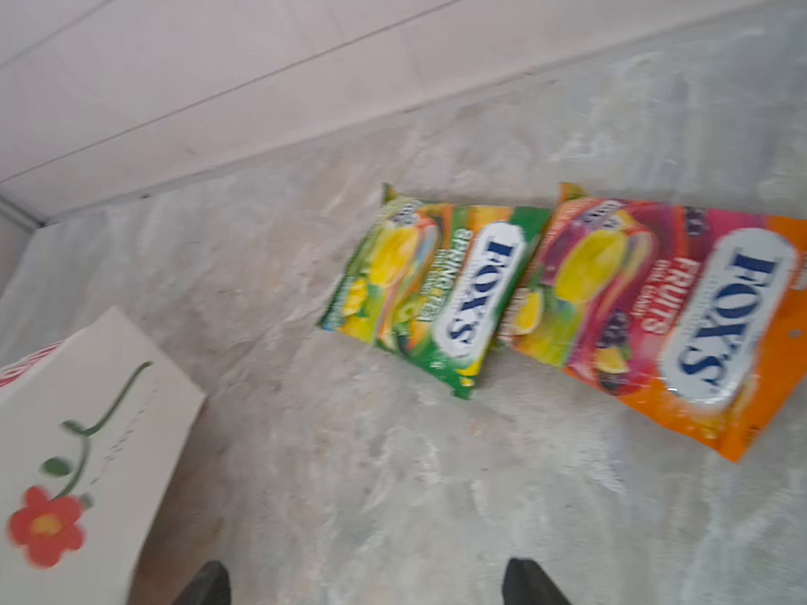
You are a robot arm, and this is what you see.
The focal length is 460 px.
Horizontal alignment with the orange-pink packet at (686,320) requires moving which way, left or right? right
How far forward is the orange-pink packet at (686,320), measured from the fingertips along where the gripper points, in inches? 6.6
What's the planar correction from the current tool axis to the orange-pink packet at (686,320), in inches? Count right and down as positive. [7.1, 1.1]
